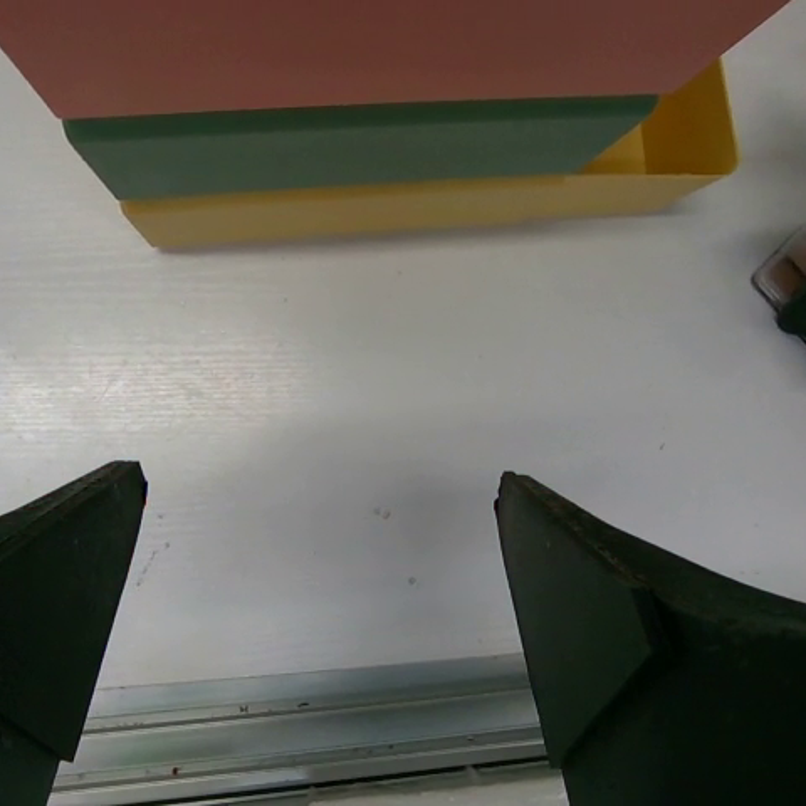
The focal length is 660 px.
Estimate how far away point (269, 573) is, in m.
0.351
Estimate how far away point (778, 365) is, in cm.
38.1
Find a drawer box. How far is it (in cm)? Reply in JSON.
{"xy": [98, 57], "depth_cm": 16.1}
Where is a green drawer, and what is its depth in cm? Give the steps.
Position in the image: (326, 146)
Edges: (86, 160), (628, 129)
Apparent size = sqrt((628 - 86)^2 + (160 - 129)^2) = 543 px
Physical size ≈ 19.1 cm
Depth = focal length * physical size / apparent size = 660 * 19.1 / 543 = 23.2 cm
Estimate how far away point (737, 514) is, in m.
0.377
